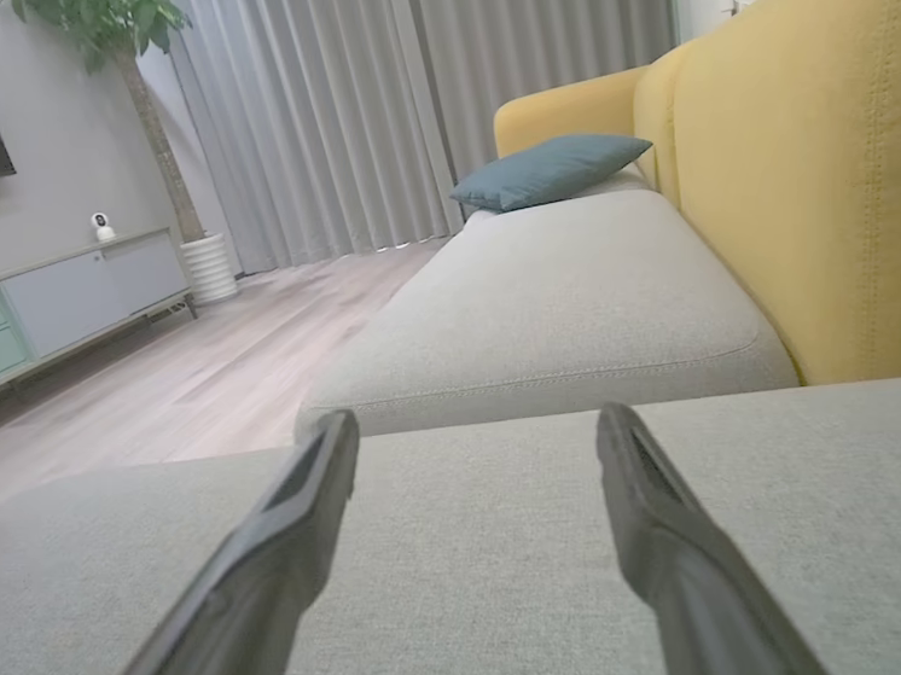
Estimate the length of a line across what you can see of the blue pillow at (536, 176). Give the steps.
Real size ~ 51.3 cm
Endpoints: (468, 203), (637, 137)
Size in pixels = sqrt((637 - 468)**2 + (203 - 137)**2) = 181 px
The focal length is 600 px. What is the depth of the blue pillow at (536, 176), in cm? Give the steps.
Distance from the camera = focal length * real size / size in pixels = 600 * 51.3 / 181 = 170.1 cm
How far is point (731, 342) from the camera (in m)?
0.59
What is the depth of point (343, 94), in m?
3.62
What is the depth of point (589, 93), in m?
2.60
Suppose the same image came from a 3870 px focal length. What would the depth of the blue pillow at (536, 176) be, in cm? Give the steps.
Distance from the camera = focal length * real size / size in pixels = 3870 * 51.3 / 181 = 1096.9 cm
